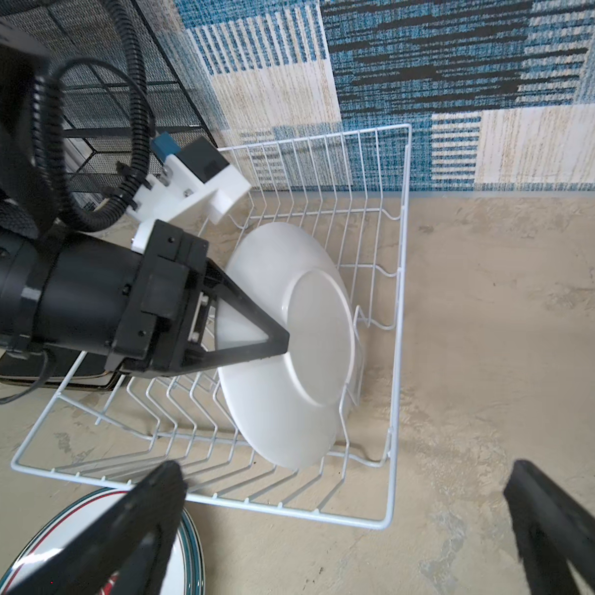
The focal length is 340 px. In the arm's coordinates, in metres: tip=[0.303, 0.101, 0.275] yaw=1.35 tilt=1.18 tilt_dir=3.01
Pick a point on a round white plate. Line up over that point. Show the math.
Round white plate: pixel (283, 391)
Where the gripper would land: (405, 558)
Gap right in the image ~ -0.072 m
Gap up in the image ~ 0.088 m
Image right, in the arm's axes = (cos(yaw), sin(yaw)) = (cos(1.35), sin(1.35)) = (0.219, 0.976)
Image up, in the arm's axes = (-sin(yaw), cos(yaw)) = (-0.976, 0.219)
Move = gap right * image right + gap up * image up = -0.072 * (0.219, 0.976) + 0.088 * (-0.976, 0.219) = (-0.102, -0.051) m
New position = tip + move = (0.303, 0.101) + (-0.102, -0.051) = (0.201, 0.050) m
Length of the move = sqrt((-0.102)**2 + (-0.051)**2) = 0.114 m
Lined up to begin with (within 0.02 m)? 0.114 >= 0.02, so no
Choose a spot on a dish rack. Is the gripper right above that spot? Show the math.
Dish rack: pixel (131, 439)
Where the gripper would land: (405, 558)
Gap right in the image ~ -0.318 m
Gap up in the image ~ 0.115 m
Image right, in the arm's axes = (cos(yaw), sin(yaw)) = (cos(1.35), sin(1.35)) = (0.219, 0.976)
Image up, in the arm's axes = (-sin(yaw), cos(yaw)) = (-0.976, 0.219)
Move = gap right * image right + gap up * image up = -0.318 * (0.219, 0.976) + 0.115 * (-0.976, 0.219) = (-0.182, -0.285) m
New position = tip + move = (0.303, 0.101) + (-0.182, -0.285) = (0.121, -0.184) m
Length of the move = sqrt((-0.182)**2 + (-0.285)**2) = 0.338 m
Lined up (within 0.02 m)? 0.338 >= 0.02, so no
